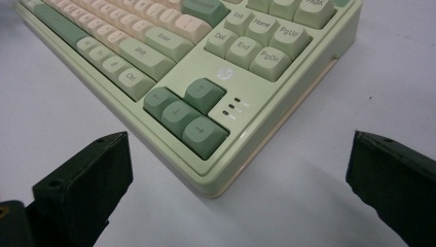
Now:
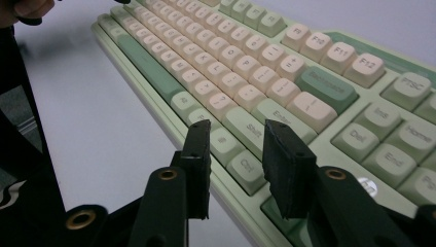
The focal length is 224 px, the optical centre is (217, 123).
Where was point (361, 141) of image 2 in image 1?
[222, 39]
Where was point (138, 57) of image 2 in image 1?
[50, 19]
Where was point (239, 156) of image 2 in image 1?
[125, 72]
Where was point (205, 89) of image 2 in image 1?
[105, 30]
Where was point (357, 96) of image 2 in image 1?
[227, 10]
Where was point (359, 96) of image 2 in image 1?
[230, 10]
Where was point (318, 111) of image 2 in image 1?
[192, 26]
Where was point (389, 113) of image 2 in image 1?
[244, 14]
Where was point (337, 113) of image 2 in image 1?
[212, 27]
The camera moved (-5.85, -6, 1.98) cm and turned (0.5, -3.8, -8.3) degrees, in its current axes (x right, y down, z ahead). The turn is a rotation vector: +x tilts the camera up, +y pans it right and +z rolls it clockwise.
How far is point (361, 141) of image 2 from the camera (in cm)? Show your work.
Match in image 1: (222, 39)
Lens distortion: small
With the camera's turn undone = (222, 39) rotated by (-0.5, 3.8, 8.3) degrees = (249, 43)
Shift in x = 249 - 361 = -112 px
Pixels from centre = 249 - 217 = 32 px
Depth = (focal length × move right - pixels from centre × move ahead) / shift = (224 × (-5.85) - 32 × 1.98) / (-112) = (-1310.4 - 63.36) / (-112) = -1373.76 / (-112) = 12.3 cm
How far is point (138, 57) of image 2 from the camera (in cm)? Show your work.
Match in image 1: (50, 19)
Lens distortion: small
With the camera's turn undone = (50, 19) rotated by (-0.5, 3.8, 8.3) degrees = (88, 5)
Shift in y = 5 - 57 = -52 px
Pixels from centre = 5 - 123 = -118 px
Depth = (focal length × move down - pixels from centre × move ahead) / shift = (224 × (-6) - (-118) × 1.98) / (-52) = (-1344 - (-233.64)) / (-52) = -1110.36 / (-52) = 21.4 cm
